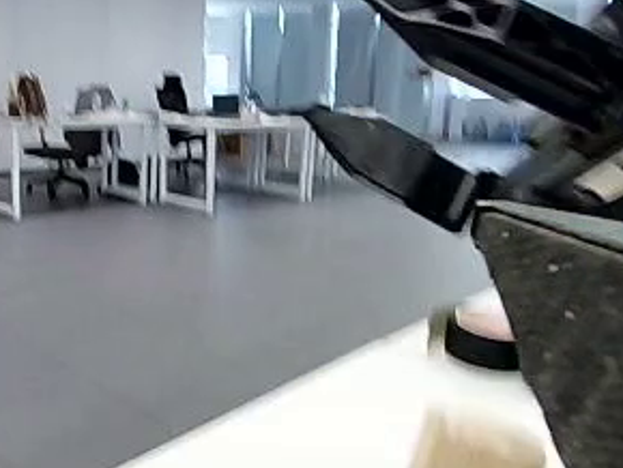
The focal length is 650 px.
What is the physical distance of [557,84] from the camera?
242mm

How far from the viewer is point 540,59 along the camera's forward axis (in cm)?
23.8

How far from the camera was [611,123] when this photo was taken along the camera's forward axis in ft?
0.807

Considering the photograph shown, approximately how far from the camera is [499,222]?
0.095m

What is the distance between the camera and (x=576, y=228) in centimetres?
8.3

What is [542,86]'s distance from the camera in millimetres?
241

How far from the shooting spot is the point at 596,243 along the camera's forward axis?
0.078 metres

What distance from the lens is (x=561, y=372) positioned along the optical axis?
0.271 ft
